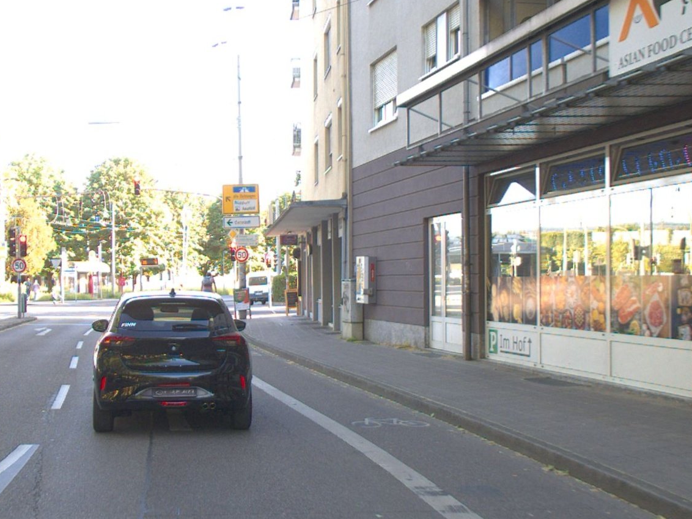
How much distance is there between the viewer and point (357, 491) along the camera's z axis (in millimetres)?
7384

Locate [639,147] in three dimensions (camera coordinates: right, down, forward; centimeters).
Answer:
(373, -136, 1288)

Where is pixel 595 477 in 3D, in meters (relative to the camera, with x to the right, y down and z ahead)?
(2.00, 1.68, 8.03)

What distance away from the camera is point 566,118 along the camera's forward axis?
11.9 m

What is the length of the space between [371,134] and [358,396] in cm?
1012

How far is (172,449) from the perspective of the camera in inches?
362

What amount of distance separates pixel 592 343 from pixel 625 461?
17.8 feet

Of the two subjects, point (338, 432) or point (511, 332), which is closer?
point (338, 432)

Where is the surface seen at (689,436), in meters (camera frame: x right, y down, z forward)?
(3.07, 1.52, 9.02)

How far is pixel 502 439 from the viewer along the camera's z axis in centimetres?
1000

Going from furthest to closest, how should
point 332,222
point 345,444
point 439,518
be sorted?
point 332,222, point 345,444, point 439,518

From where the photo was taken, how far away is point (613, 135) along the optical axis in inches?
500

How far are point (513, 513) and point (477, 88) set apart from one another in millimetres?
10912

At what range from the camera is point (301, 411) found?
1225cm

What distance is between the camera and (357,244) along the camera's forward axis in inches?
948

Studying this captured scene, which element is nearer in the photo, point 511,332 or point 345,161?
point 511,332

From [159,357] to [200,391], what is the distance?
1.70 ft

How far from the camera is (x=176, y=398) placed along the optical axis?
31.4ft

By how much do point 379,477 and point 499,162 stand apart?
8.83 m

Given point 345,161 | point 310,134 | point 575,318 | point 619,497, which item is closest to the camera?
point 619,497

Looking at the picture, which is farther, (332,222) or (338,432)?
(332,222)

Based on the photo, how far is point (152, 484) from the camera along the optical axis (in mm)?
7562

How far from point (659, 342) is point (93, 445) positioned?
22.0 ft
